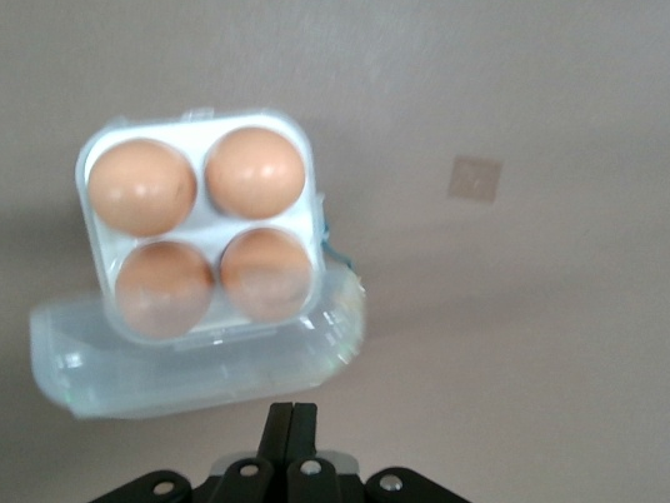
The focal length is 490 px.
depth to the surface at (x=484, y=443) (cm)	32.6
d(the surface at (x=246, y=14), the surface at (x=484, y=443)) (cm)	29.7
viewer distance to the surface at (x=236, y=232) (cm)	22.0
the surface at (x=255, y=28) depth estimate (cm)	23.6
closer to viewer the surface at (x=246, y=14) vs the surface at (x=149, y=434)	surface at (x=246, y=14)
